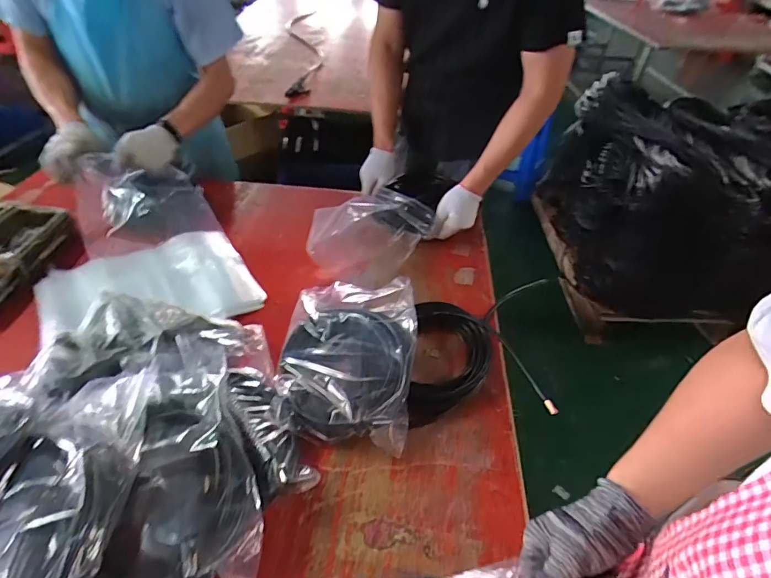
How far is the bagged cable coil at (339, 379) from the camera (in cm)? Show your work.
Edge pixels: (397, 277), (397, 457)
Real size: about 30.9 cm
Size in pixels = 457 - 277 = 180 px
Focal length: about 440 px
Depth = focal length * real size / size in pixels = 440 * 30.9 / 180 = 75.5 cm
